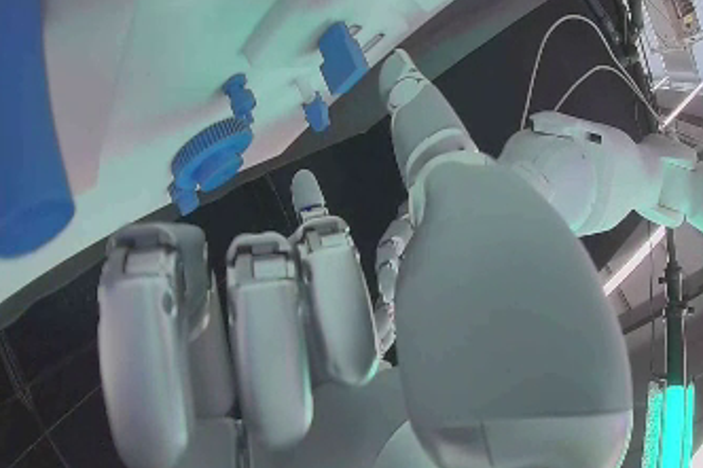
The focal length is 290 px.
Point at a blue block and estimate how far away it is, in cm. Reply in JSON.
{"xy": [341, 66], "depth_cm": 14.2}
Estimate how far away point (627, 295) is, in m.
2.549
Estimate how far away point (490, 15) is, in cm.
36.5
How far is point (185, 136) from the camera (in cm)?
14.4
